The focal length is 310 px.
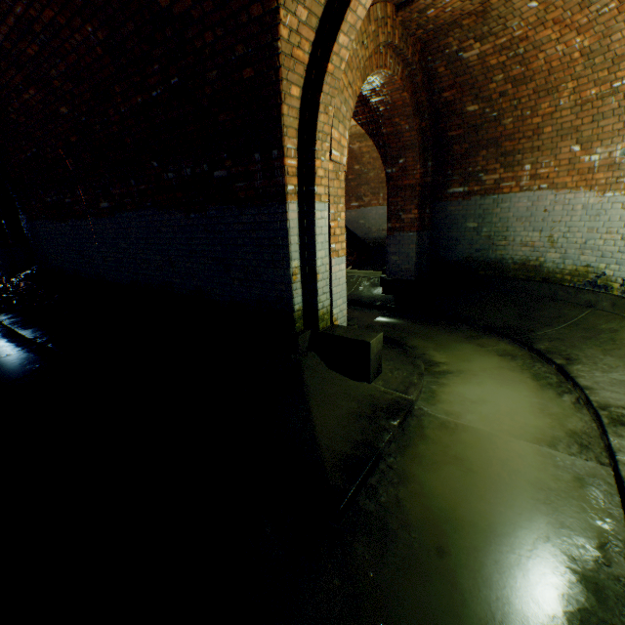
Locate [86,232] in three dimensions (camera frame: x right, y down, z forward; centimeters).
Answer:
(-486, -171, 671)

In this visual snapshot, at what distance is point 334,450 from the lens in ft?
9.04

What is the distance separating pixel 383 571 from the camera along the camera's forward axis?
76.4 inches

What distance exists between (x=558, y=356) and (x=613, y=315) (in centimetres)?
139

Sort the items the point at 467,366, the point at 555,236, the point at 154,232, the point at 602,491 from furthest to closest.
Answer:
1. the point at 555,236
2. the point at 154,232
3. the point at 467,366
4. the point at 602,491

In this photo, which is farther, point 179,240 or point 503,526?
point 179,240

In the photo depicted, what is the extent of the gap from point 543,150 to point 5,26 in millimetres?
8094

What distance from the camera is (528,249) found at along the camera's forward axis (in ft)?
20.0

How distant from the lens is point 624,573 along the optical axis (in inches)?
73.5

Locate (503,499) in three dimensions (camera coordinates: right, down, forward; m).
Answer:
(1.45, 1.42, 2.38)

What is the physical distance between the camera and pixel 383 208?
42.5 feet

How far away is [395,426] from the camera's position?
307 cm

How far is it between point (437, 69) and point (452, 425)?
607cm

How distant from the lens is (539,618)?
1.68 m

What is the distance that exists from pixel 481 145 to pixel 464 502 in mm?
6490

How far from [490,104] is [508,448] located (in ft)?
19.6

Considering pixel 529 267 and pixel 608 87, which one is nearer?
pixel 608 87

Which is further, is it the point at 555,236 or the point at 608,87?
the point at 555,236

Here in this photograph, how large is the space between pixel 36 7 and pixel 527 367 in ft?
24.2

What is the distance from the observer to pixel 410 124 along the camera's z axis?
6.05 meters

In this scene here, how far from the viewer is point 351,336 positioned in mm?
3777

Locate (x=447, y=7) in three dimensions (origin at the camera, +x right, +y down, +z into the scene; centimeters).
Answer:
(184, -414, 424)

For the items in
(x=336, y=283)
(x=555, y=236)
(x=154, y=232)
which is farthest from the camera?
(x=555, y=236)
